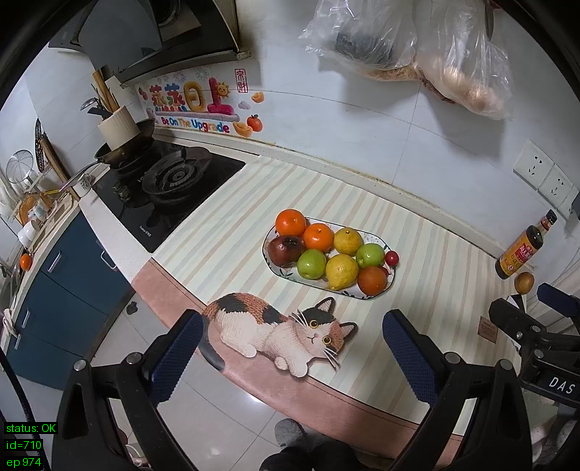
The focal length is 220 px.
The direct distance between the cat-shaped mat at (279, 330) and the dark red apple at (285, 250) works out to 0.15 m.
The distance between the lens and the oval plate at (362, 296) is 0.39 m.
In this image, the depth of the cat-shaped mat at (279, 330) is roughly 0.39 m.
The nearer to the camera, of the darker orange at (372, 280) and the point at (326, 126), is the darker orange at (372, 280).
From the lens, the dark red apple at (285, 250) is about 0.41 m away.
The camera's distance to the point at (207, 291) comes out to 0.43 m.
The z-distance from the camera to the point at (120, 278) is 1.09 m.
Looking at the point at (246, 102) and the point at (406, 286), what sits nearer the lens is the point at (406, 286).
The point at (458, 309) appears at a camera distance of 0.38 m.
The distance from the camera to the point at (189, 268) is 0.47 m.
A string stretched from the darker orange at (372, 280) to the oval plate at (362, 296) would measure 0.04 m.
